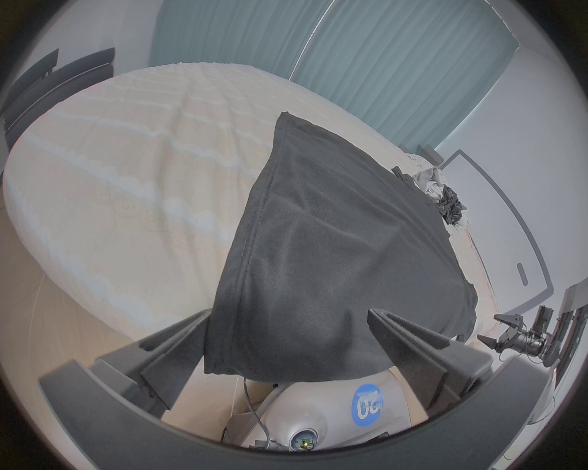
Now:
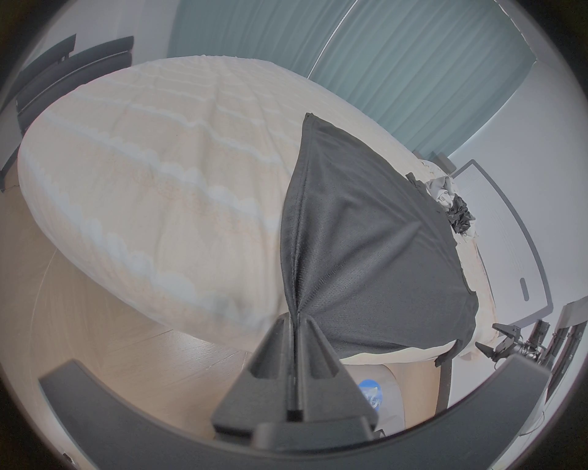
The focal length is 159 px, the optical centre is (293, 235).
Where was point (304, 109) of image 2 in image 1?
[279, 109]
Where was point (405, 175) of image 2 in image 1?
[391, 170]
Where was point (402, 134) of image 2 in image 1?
[387, 130]
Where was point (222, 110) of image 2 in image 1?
[188, 116]
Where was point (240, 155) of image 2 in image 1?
[200, 162]
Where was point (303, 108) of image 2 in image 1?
[278, 107]
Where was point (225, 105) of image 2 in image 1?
[193, 110]
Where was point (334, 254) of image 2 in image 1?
[304, 264]
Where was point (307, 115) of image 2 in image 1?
[282, 114]
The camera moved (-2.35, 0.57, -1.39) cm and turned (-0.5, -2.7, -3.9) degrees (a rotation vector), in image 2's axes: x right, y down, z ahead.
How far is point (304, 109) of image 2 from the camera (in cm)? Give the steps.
Same point in image 1: (279, 109)
Lens distortion: too large to triangulate
Depth by eye ≈ 31.5 cm
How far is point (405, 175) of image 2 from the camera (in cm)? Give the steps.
Same point in image 1: (391, 170)
Lens distortion: too large to triangulate
Depth by eye ≈ 42.7 cm
